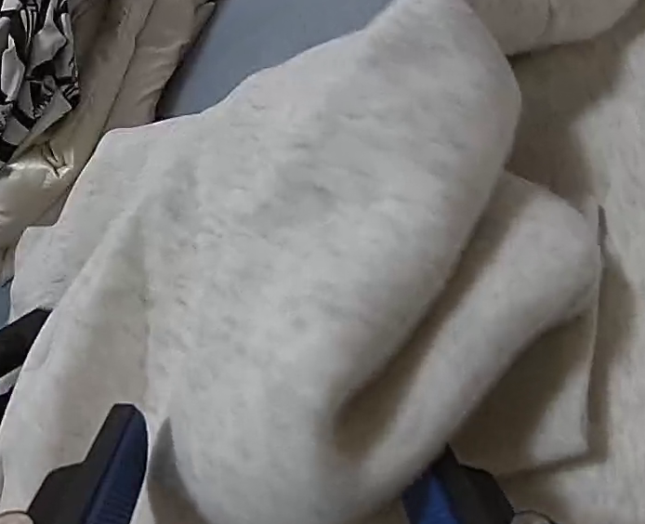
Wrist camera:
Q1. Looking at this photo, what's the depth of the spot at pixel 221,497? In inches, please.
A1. 4.6 in

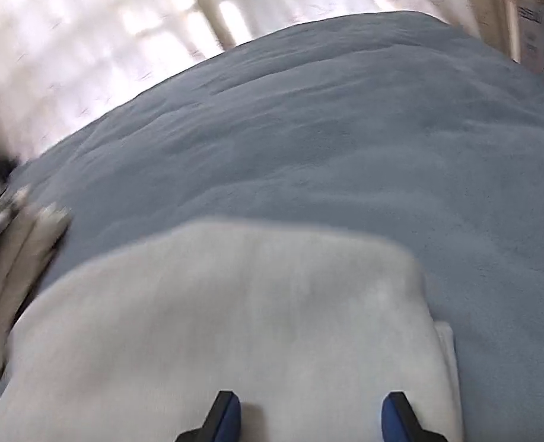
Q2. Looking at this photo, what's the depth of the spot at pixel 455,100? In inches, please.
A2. 15.6 in

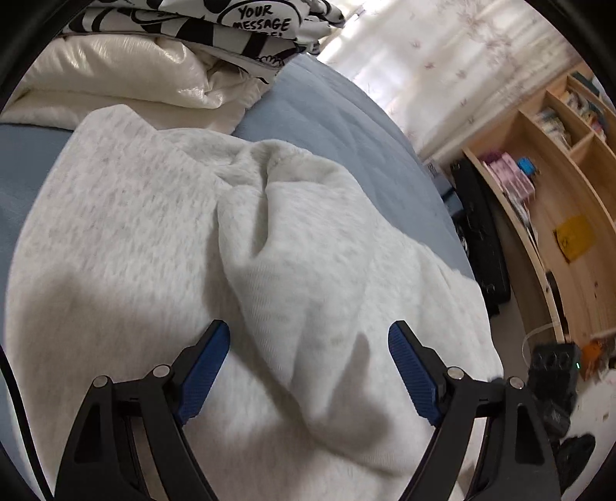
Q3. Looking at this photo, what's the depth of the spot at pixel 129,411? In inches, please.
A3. 2.1 in

